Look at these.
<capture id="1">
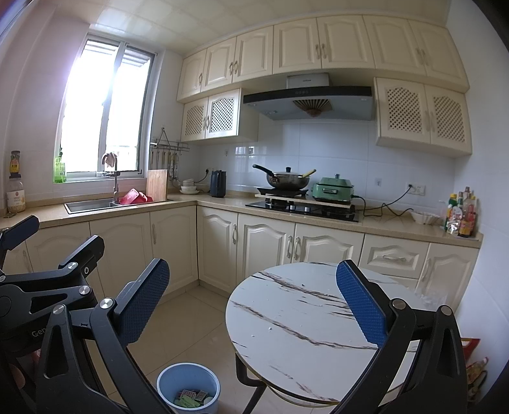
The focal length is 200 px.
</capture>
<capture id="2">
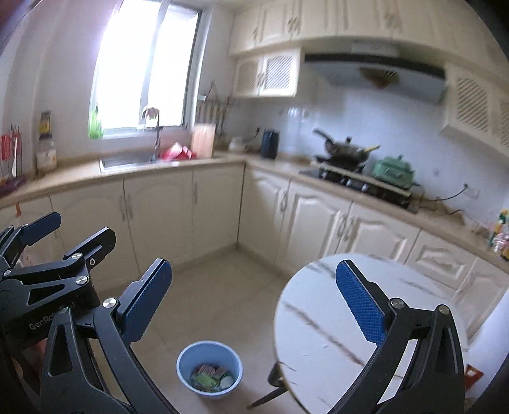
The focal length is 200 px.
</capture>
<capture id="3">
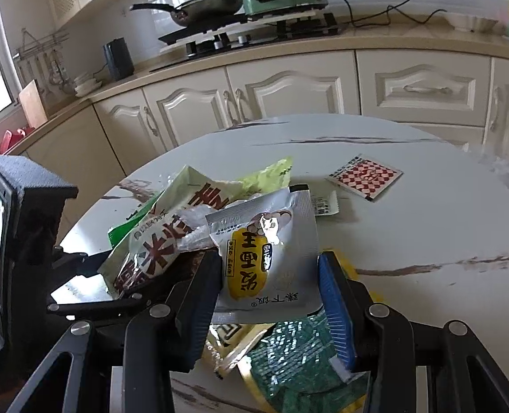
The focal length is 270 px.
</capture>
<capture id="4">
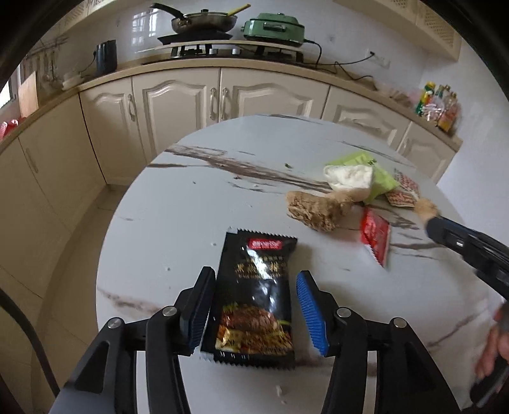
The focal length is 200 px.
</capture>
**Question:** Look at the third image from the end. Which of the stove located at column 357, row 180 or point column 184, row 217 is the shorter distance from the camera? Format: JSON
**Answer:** {"result": "stove located at column 357, row 180"}

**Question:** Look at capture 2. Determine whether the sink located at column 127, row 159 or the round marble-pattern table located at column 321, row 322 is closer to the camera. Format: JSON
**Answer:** {"result": "round marble-pattern table"}

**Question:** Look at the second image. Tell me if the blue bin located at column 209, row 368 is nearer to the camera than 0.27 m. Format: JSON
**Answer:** {"result": false}

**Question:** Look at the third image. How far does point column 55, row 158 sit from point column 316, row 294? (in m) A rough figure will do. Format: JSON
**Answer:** {"result_m": 1.31}

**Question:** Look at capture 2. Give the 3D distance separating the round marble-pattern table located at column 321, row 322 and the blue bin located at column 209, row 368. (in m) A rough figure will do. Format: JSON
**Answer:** {"result_m": 0.71}

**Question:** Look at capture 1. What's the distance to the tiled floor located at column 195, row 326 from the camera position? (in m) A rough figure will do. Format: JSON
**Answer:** {"result_m": 1.18}

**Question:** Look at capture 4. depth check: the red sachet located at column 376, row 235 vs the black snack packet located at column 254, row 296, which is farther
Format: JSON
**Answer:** {"result": "red sachet"}

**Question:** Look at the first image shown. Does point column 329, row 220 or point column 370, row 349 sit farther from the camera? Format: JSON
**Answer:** {"result": "point column 329, row 220"}

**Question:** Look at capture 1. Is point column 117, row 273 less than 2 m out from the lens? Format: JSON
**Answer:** {"result": true}

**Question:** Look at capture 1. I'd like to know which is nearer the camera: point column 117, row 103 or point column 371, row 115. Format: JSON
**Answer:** {"result": "point column 371, row 115"}

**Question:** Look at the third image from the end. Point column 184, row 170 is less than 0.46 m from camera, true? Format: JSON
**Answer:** {"result": false}

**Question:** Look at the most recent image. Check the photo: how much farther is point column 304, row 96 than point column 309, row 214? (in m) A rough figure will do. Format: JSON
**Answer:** {"result_m": 0.47}

